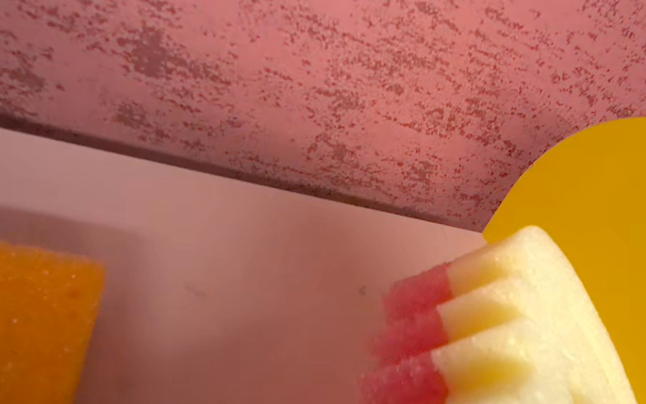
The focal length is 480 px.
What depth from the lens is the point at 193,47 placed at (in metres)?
0.262

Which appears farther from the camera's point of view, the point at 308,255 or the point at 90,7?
the point at 90,7

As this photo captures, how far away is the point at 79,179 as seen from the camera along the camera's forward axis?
207mm

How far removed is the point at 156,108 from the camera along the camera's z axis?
0.279 meters

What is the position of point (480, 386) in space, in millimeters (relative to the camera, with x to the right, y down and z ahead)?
(31, 34, 91)

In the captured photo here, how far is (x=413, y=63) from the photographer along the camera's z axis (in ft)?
0.932

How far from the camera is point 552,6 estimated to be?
0.901ft

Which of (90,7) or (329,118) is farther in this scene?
(329,118)

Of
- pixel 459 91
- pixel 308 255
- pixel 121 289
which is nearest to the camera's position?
pixel 121 289

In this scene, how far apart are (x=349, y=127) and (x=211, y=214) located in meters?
0.114

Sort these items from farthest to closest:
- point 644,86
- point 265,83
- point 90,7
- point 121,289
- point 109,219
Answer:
1. point 644,86
2. point 265,83
3. point 90,7
4. point 109,219
5. point 121,289

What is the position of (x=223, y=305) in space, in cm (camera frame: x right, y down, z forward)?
(-3.4, 3.5, 18.5)

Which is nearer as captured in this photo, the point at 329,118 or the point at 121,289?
the point at 121,289

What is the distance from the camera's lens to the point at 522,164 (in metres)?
0.345

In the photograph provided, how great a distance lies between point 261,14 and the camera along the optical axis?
257mm

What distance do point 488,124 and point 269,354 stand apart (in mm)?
218

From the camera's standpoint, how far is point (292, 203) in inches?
9.92

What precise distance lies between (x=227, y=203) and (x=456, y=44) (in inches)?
6.26

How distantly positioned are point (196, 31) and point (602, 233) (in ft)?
0.754

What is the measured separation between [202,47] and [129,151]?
7.1 centimetres

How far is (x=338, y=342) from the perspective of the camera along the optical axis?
7.53 inches

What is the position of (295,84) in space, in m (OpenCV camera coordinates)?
(-0.014, -0.063, 0.282)
